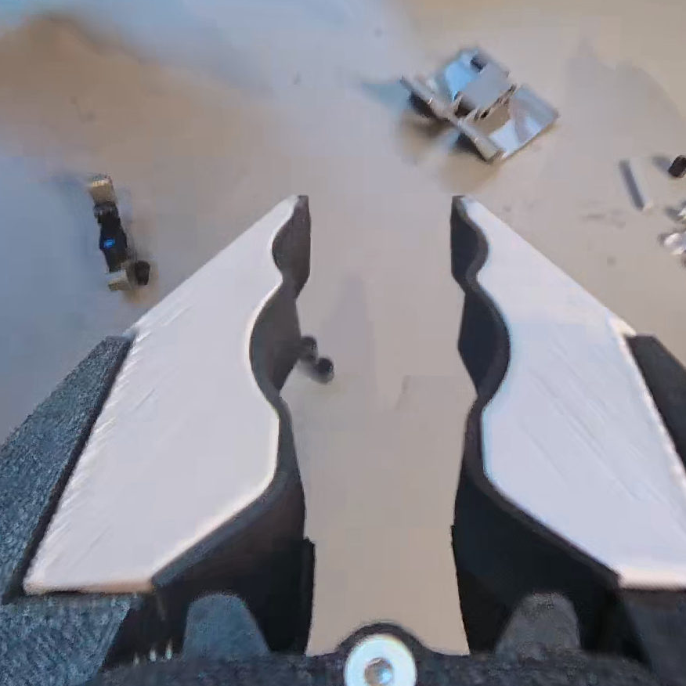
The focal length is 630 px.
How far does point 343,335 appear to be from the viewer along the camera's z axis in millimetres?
236

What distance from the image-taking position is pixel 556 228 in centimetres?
25.0

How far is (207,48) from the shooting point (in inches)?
11.57

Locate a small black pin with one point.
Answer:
(315, 363)

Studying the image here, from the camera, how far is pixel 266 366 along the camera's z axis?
97 mm

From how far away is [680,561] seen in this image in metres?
0.065

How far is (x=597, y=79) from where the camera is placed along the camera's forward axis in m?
0.280

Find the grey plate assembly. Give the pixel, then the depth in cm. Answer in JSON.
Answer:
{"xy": [482, 103], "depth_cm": 26.1}

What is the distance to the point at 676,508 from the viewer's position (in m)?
0.069
